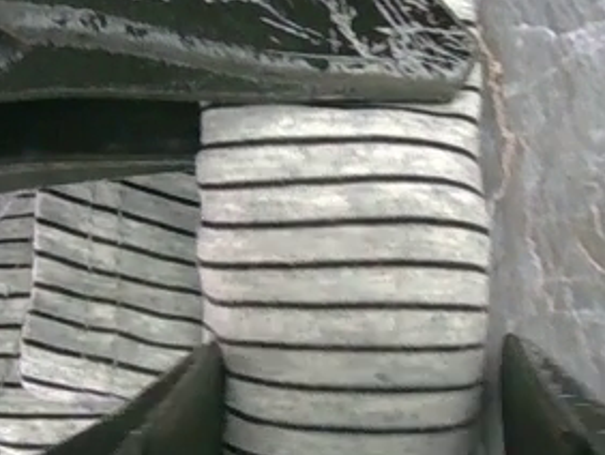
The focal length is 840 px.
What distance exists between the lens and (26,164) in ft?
0.428

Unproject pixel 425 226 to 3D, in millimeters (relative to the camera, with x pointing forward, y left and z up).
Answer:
(129, -19, 0)

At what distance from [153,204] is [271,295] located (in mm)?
50

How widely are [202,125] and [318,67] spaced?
0.025m

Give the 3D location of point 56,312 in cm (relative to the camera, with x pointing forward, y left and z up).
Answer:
(16.1, 4.6, -1.6)

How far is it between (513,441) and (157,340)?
7.1 cm

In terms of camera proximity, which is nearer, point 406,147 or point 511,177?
point 406,147

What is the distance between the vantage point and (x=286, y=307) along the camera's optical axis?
0.128m

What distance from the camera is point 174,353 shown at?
16.7cm

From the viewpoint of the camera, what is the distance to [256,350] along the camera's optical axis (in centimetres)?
13.0

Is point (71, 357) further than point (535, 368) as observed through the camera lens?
Yes

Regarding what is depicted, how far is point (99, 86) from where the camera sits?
10.5cm

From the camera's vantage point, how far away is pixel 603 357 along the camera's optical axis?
0.480 feet

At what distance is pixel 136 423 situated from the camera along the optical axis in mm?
105

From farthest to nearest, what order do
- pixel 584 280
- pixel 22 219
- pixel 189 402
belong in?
pixel 22 219 → pixel 584 280 → pixel 189 402

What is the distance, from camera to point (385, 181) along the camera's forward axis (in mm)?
129

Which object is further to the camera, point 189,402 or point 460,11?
point 460,11

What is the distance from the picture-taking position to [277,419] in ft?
0.424

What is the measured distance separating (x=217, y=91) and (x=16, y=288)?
76 mm

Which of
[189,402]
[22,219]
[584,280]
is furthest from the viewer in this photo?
[22,219]

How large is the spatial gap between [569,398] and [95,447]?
0.061m

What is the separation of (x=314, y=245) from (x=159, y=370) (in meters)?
0.054

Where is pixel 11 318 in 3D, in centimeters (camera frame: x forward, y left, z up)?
(16.8, 5.6, -1.8)
